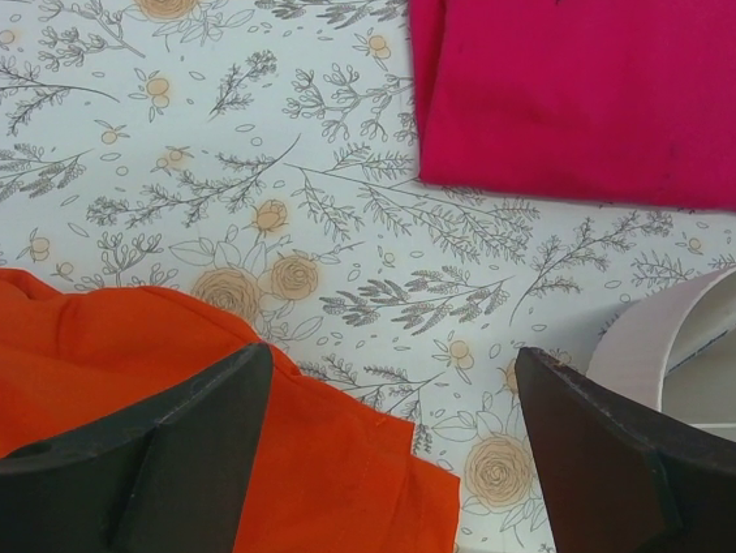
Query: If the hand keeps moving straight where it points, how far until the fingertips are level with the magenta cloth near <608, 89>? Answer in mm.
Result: 220 mm
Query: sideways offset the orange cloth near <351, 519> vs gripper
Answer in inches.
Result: 0.8 in to the left
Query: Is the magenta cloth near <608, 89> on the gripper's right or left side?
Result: Right
